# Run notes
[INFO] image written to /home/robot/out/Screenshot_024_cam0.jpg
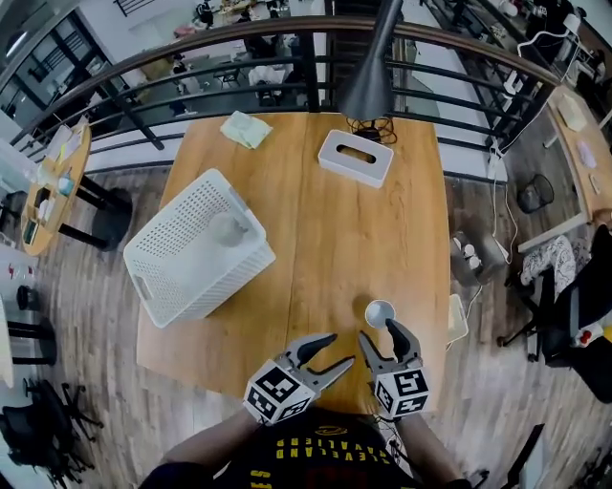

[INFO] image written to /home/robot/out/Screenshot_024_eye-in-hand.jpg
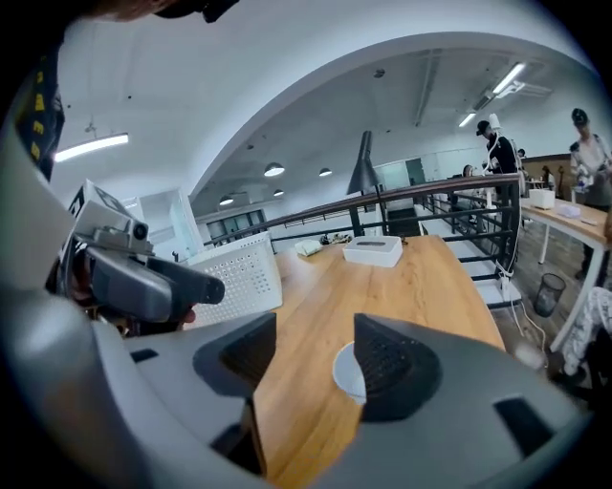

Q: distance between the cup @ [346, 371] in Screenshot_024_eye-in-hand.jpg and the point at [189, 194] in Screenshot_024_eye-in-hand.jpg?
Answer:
387.3 cm.
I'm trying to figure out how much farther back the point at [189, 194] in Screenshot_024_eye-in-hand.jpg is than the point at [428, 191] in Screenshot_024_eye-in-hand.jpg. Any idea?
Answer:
175.7 cm.
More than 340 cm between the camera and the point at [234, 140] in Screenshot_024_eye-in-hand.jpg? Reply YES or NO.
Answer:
NO.
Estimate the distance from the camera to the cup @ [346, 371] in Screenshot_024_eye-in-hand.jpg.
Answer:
13.4 cm.
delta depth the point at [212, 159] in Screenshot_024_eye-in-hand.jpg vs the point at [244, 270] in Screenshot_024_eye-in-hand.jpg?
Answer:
139.4 cm.
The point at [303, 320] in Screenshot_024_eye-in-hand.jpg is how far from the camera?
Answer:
33.6 cm.
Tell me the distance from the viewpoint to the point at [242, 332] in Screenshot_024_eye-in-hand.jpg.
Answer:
6.2 cm.
